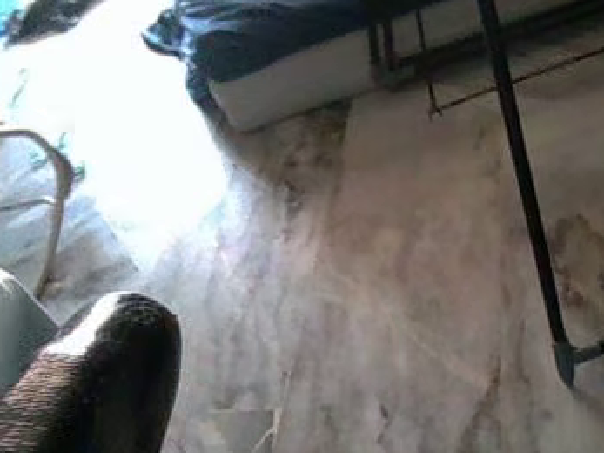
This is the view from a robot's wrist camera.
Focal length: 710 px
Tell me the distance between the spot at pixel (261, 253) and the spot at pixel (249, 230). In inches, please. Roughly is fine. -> Around 3 inches.
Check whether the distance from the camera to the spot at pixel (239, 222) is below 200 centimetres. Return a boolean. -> True
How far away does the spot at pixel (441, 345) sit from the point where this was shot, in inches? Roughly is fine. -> Around 39 inches.
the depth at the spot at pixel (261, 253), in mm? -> Around 1222 millimetres.
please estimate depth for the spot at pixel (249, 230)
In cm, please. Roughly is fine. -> Around 127 centimetres.
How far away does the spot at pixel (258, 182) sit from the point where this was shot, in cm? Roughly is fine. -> Around 137 centimetres.
